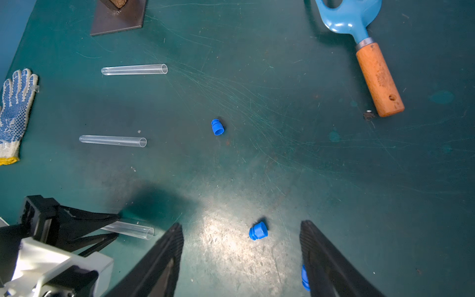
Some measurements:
> Relative to the tube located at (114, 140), does the orange handle belong to the foreground or the background of the shot?
[A] the background
[B] the foreground
B
> If the blue stopper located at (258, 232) were knocked directly away from the orange handle, would it slide toward the right or left edge of the picture?
[A] left
[B] right
A
> Going sideways from the left border of the picture to the blue stopper, would the path cross the orange handle's horizontal position?
[A] yes
[B] no
B
> Suppose a robot drags the tube a little to the left. Relative to the image, is that away from the centre or toward the centre?
[A] toward the centre
[B] away from the centre
B
> A robot ignoring depth compares the image sizes of the blue stopper and the tube. Would it underestimate or overestimate the true size of the blue stopper relative to the tube?
[A] overestimate
[B] underestimate
A
> When adding a border on one side to centre the tube, which side gets the border, left or right?
[A] right
[B] left
B
